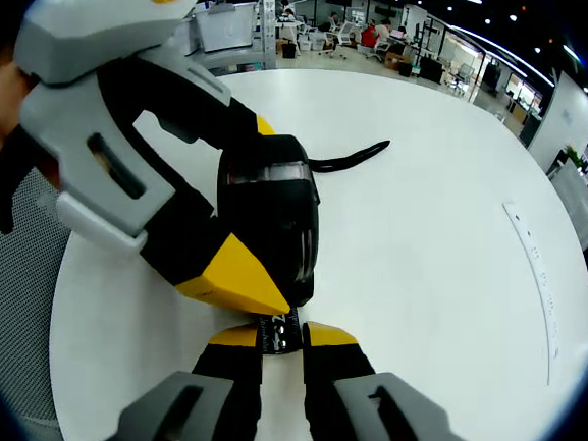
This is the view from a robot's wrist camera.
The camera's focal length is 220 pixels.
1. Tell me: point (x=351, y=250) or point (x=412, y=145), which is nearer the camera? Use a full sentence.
Between point (x=351, y=250) and point (x=412, y=145), the lens is nearest to point (x=351, y=250).
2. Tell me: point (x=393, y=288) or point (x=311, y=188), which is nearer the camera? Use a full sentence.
Between point (x=393, y=288) and point (x=311, y=188), the lens is nearest to point (x=311, y=188).
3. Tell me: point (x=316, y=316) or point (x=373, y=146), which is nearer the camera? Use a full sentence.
Between point (x=316, y=316) and point (x=373, y=146), the lens is nearest to point (x=316, y=316).
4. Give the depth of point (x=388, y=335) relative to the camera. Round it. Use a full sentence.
Seen from the camera, point (x=388, y=335) lies at a depth of 12 centimeters.
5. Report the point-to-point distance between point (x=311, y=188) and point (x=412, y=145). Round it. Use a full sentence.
Between point (x=311, y=188) and point (x=412, y=145), the distance is 24 centimeters.
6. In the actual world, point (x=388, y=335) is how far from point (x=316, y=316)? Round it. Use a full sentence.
The estimated distance from point (x=316, y=316) to point (x=388, y=335) is 5 centimeters.
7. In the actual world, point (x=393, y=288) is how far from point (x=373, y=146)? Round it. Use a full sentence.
Point (x=393, y=288) and point (x=373, y=146) sit about 16 centimeters from each other.
